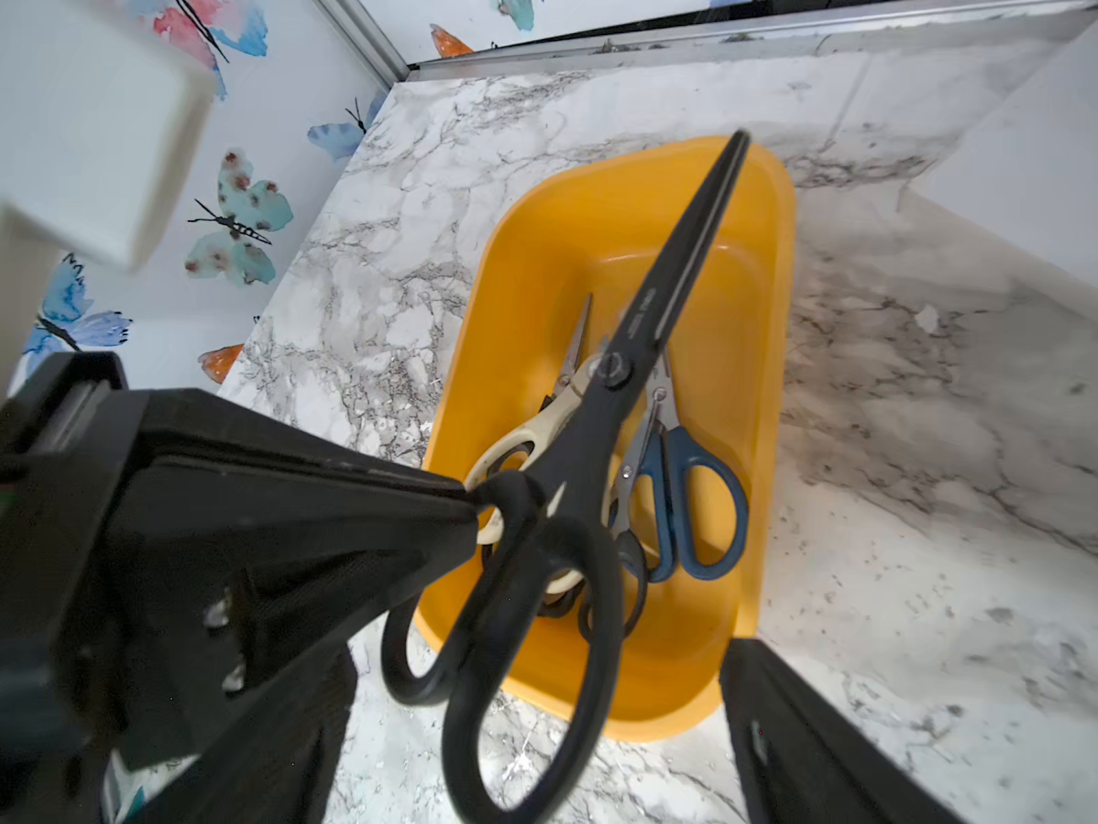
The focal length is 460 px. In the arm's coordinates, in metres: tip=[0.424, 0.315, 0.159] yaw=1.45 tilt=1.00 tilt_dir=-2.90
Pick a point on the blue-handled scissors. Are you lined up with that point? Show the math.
Blue-handled scissors: at (673, 453)
Going straight down, the gripper lands at: (679, 659)
Offset right in the image: about 0.010 m
Offset up in the image: about 0.088 m
Image right, in the arm's axes = (cos(yaw), sin(yaw)) = (cos(1.45), sin(1.45)) = (0.121, 0.993)
Image up, in the arm's axes = (-sin(yaw), cos(yaw)) = (-0.993, 0.121)
Move = offset right * image right + offset up * image up = 0.010 * (0.121, 0.993) + 0.088 * (-0.993, 0.121) = (-0.086, 0.021) m
Target = tip + move = (0.424, 0.315) + (-0.086, 0.021) = (0.338, 0.336) m
Distance to move = sqrt((-0.086)^2 + 0.021^2) = 0.089 m
Lined up (within 0.02 m)? 0.089 >= 0.02, so no
